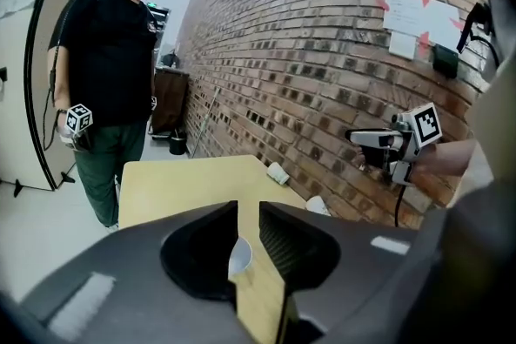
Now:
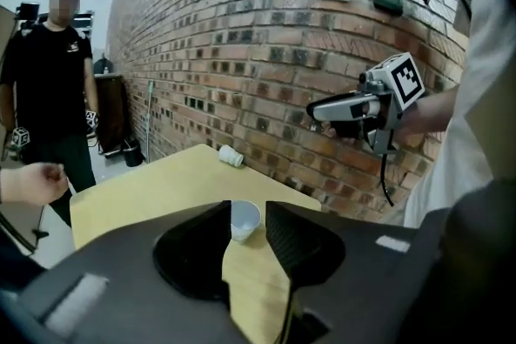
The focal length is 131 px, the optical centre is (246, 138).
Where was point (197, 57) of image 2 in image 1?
[269, 80]
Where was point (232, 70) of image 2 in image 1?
[300, 100]
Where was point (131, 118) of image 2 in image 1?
[186, 113]
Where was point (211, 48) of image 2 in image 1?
[284, 75]
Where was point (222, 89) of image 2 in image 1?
[286, 113]
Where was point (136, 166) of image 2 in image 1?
[177, 155]
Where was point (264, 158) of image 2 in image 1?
[308, 183]
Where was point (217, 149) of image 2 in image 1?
[265, 163]
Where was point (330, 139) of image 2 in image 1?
[373, 181]
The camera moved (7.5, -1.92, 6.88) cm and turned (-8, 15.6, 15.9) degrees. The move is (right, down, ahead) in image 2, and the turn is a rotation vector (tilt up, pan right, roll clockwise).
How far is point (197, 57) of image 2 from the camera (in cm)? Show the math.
Same point in image 1: (269, 80)
Lens distortion: too large to triangulate
Depth by eye ~ 53.8 cm
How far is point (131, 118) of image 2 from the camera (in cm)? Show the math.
Same point in image 1: (186, 113)
Lens distortion: too large to triangulate
Depth by eye ~ 139.1 cm
